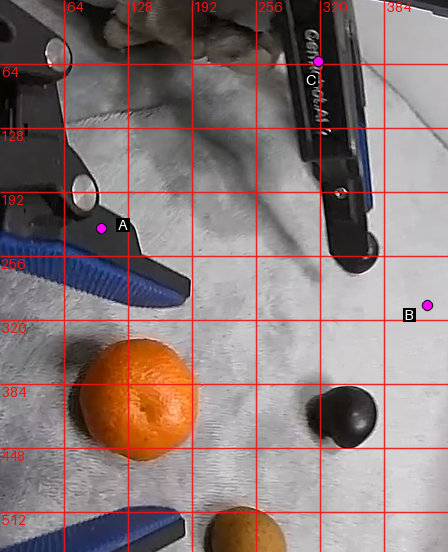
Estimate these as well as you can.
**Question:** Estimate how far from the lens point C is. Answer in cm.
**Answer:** It's roughly 15.3 cm from the lens.

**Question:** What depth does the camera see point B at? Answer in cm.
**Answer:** Roughly 29.1 cm.

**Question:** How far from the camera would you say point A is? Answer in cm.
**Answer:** I'd estimate 9.1 cm.

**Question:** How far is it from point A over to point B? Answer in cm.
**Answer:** Looks like 25.3 cm.

